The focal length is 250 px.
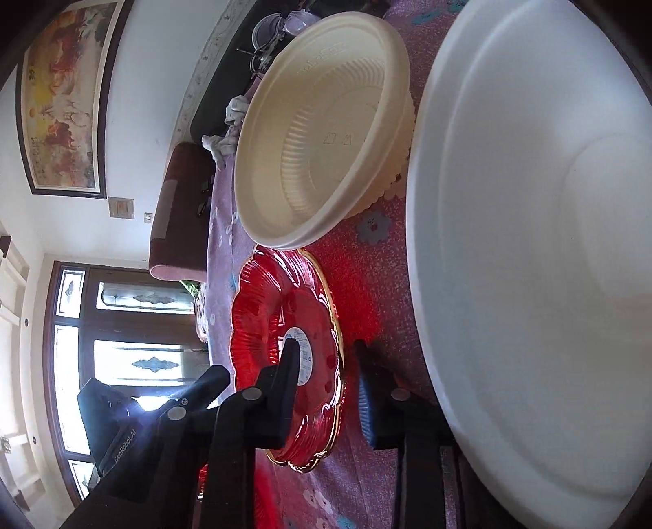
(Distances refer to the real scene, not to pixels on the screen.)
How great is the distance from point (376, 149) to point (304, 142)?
12.0cm

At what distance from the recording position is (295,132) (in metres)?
0.17

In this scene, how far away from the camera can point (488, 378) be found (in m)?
0.07

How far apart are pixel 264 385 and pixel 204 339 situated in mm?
2690

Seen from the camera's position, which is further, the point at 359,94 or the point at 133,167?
the point at 133,167

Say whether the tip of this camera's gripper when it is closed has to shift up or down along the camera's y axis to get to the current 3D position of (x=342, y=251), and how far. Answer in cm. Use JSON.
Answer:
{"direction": "up", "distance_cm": 5.4}

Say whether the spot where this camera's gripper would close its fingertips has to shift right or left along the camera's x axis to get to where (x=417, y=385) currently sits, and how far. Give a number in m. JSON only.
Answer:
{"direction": "right", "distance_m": 0.042}

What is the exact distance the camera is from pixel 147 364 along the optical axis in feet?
7.74

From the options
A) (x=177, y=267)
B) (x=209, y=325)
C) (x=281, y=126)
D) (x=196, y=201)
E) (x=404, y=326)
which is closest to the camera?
(x=404, y=326)

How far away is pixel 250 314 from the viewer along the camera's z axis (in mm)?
215

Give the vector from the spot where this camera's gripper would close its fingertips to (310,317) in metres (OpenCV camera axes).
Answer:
(-0.009, -0.012, 0.039)

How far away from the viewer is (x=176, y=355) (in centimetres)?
263.1

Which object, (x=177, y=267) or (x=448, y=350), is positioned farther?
(x=177, y=267)

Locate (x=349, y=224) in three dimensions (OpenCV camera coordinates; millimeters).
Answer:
(17, -34, 146)

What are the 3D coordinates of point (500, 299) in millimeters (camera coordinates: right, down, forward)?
(66, 7, 75)

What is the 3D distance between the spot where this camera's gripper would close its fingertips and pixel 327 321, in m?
0.03

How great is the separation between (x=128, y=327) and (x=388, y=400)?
10.983 ft

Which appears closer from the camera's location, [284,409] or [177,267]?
[284,409]

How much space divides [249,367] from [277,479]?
0.13 metres

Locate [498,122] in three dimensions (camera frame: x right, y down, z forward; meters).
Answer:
(0.075, -0.068, 0.070)

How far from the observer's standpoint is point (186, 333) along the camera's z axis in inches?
110.50

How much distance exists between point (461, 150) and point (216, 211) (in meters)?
0.45

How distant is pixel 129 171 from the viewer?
147.8 cm

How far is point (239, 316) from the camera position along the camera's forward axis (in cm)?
21.8

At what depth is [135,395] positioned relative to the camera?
2116mm

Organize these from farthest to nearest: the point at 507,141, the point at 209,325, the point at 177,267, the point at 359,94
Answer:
the point at 177,267, the point at 209,325, the point at 359,94, the point at 507,141

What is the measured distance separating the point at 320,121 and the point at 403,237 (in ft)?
0.39
